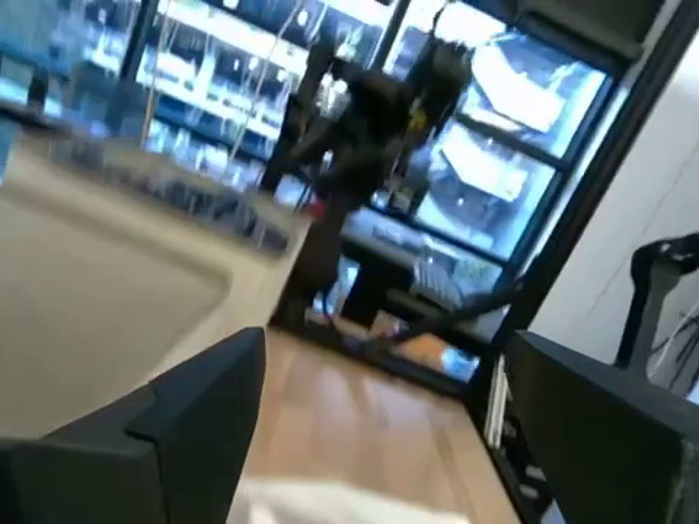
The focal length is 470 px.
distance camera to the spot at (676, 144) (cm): 242.6
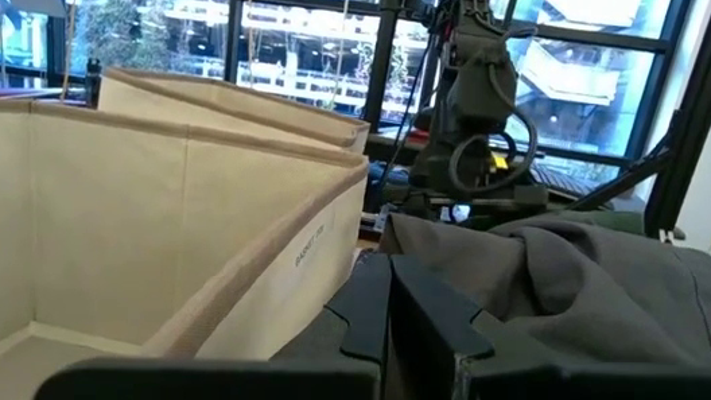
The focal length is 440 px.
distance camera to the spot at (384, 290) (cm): 8.2
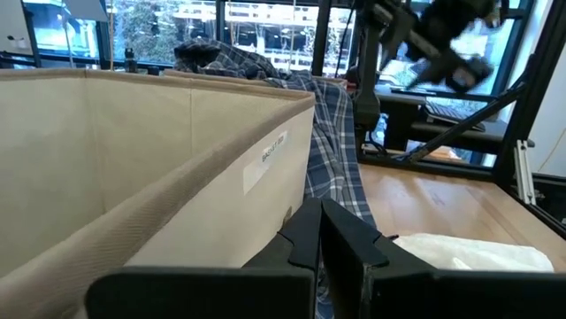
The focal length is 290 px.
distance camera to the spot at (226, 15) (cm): 306.8
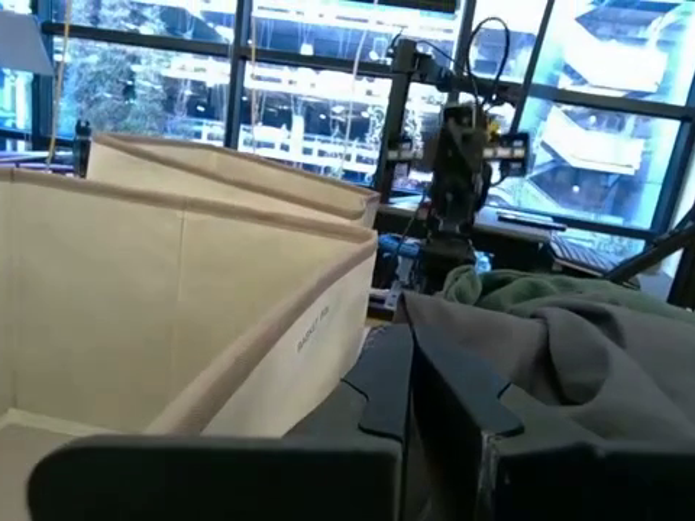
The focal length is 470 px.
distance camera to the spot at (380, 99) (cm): 304.3
